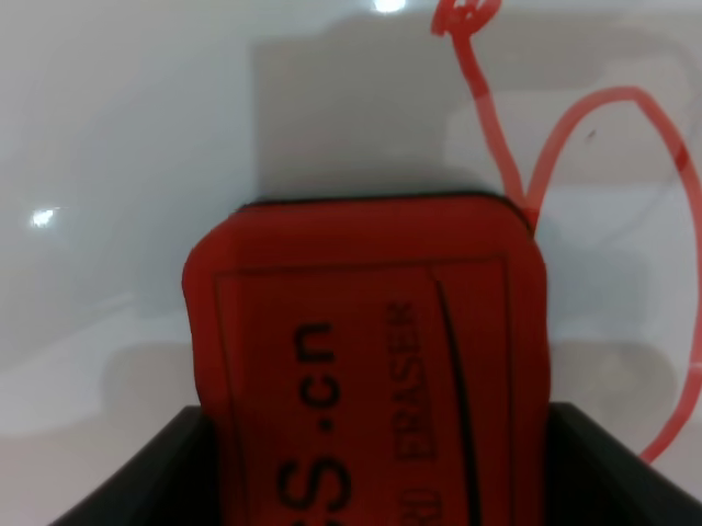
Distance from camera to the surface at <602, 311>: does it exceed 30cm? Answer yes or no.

No.

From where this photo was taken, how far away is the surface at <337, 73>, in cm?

Roughly 10.8cm.

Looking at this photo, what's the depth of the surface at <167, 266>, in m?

Roughly 0.120m.

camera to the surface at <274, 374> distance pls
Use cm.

Roughly 10.2cm.

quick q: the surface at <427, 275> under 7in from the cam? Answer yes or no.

Yes.

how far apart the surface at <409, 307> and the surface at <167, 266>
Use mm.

Roughly 47mm.

